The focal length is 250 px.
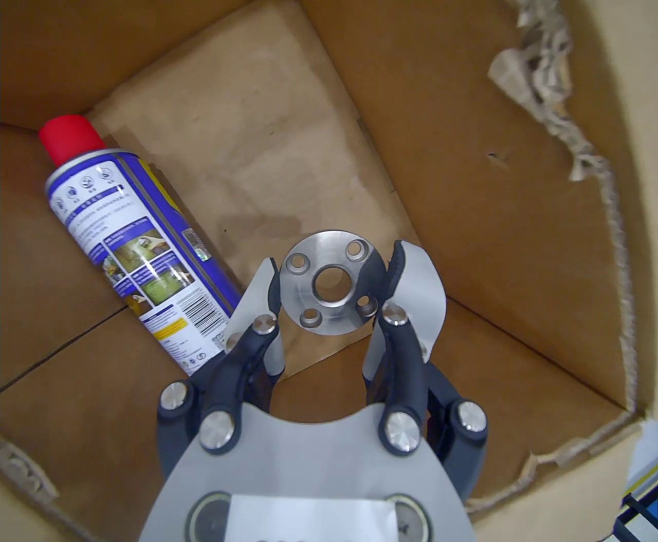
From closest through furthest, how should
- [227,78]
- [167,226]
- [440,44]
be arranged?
1. [440,44]
2. [167,226]
3. [227,78]

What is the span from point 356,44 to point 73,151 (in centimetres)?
18.4

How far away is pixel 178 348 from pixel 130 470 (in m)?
0.065

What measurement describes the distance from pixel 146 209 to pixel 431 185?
0.581 feet

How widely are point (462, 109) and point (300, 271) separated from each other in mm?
97

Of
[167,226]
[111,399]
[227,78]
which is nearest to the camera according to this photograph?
[111,399]

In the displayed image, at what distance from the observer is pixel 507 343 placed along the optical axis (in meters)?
0.153

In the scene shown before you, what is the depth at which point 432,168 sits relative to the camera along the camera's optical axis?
0.141 metres

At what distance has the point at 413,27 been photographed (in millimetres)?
93

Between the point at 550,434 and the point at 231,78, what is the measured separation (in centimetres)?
28.8

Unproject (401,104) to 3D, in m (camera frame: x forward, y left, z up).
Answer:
(0.134, -0.044, 0.088)

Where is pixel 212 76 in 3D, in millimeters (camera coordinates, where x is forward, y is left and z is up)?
(176, 83, 139)

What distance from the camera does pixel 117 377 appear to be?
0.133 metres

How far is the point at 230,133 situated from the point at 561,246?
0.699 ft

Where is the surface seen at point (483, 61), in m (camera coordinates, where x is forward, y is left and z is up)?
(0.076, -0.054, 0.067)

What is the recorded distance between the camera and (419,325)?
8.1 centimetres

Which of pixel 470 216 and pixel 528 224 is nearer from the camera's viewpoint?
pixel 528 224

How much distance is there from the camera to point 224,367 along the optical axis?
0.072m

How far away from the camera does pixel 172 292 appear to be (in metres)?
0.148

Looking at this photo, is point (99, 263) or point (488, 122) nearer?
point (488, 122)

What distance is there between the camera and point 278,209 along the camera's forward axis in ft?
0.665

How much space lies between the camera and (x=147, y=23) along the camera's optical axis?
0.456 ft
